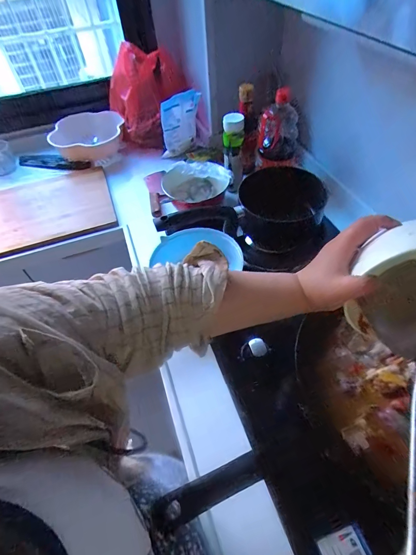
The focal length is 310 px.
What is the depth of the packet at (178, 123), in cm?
100.5
